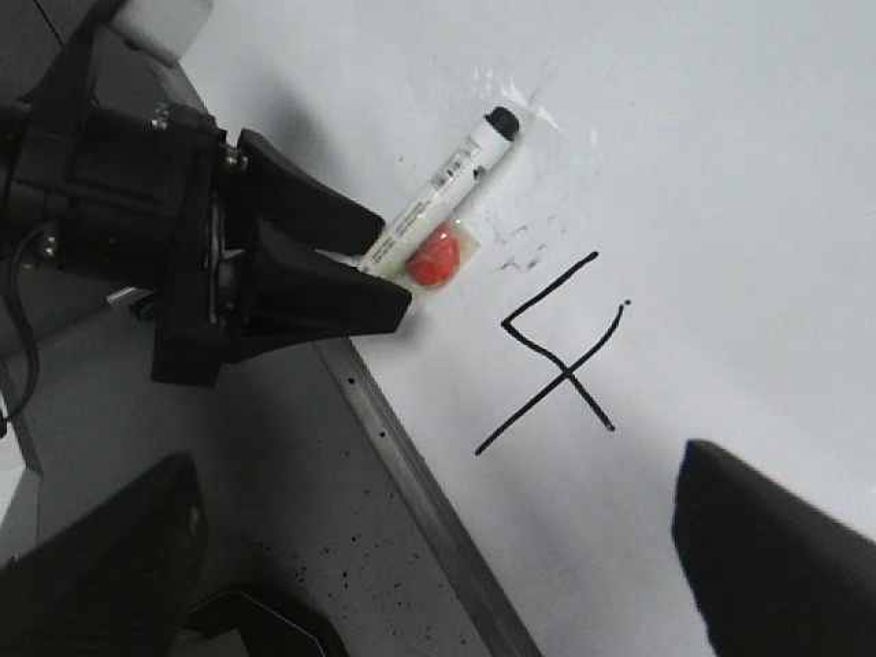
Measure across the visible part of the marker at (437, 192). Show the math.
Real span ~ 1.5 cm
Opposite edges: (427, 183), (454, 208)
Span in the image = sqrt((454 - 427)**2 + (208 - 183)**2) = 37 px
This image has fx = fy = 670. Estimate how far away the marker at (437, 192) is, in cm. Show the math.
Depth = focal length * real span / span in the image = 670 * 1.5 / 37 = 27.2 cm
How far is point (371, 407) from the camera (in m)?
0.324
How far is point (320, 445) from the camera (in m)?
1.203
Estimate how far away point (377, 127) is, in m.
0.326
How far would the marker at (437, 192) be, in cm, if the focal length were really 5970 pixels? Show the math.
Depth = focal length * real span / span in the image = 5970 * 1.5 / 37 = 242.0 cm
